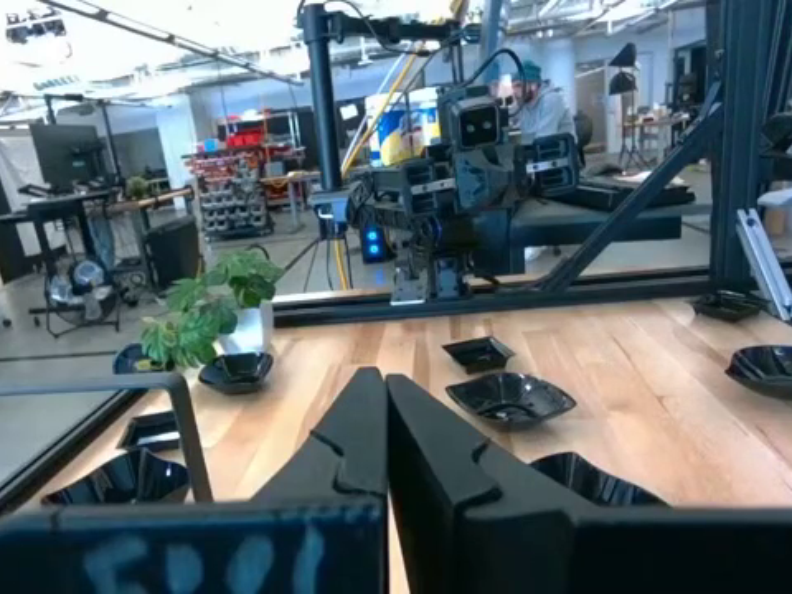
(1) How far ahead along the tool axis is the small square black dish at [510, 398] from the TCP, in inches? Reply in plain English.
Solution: For the fingertips to be even with the small square black dish at [510, 398], the arm must advance 10.9 inches.
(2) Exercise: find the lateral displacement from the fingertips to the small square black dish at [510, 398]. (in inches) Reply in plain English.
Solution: The TCP must translate sideways to align with the small square black dish at [510, 398], by 4.9 inches to the right.
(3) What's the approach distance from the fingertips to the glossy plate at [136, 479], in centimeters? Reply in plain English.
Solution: The remaining forward travel before the fingers are even with the glossy plate at [136, 479] is 21.5 centimeters.
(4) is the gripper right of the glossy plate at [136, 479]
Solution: Yes
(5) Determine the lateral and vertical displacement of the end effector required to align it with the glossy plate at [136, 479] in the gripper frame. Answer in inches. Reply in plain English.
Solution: In the tool frame, pointing the fingers straight at the glossy plate at [136, 479] calls for a shift of 6.2 inches to the left and 7.6 inches down.
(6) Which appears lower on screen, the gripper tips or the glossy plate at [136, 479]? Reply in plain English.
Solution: The glossy plate at [136, 479] is lower in the picture.
